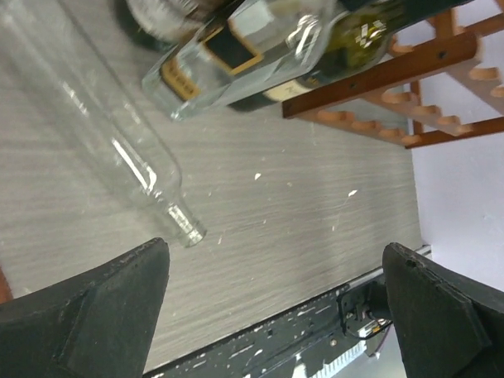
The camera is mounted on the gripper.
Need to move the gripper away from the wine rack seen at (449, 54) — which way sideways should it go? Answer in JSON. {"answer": "left"}
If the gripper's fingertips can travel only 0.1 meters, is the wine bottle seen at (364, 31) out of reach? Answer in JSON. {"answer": true}
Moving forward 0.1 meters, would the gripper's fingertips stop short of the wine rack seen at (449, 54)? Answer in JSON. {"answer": true}
